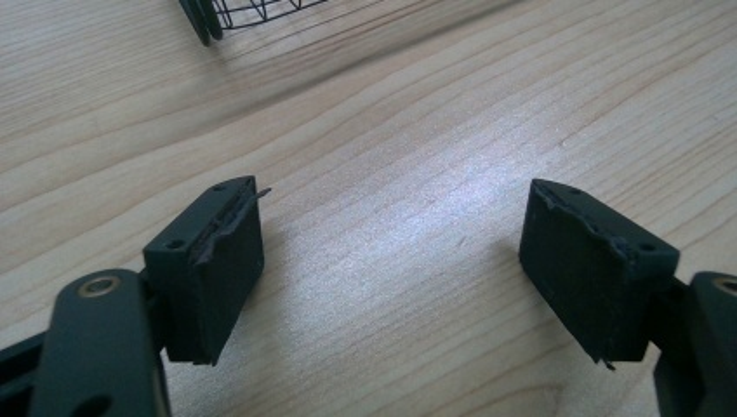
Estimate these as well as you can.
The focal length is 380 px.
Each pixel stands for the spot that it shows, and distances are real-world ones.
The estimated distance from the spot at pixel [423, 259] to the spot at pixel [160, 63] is 5in.
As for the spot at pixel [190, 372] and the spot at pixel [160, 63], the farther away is the spot at pixel [160, 63].
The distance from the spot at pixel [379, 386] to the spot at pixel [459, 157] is 3in.
